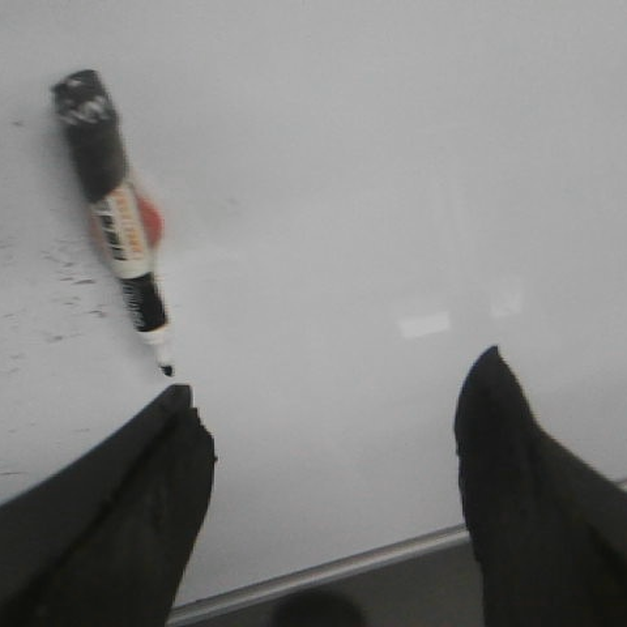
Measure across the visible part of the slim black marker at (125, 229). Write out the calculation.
Physical span ≈ 13.7 cm
Edge pixels: (73, 73), (173, 372)
Span in pixels = √((173 - 73)² + (372 - 73)²) = 315 px
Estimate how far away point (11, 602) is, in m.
0.059
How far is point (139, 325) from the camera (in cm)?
28.1
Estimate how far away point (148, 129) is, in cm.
26.6
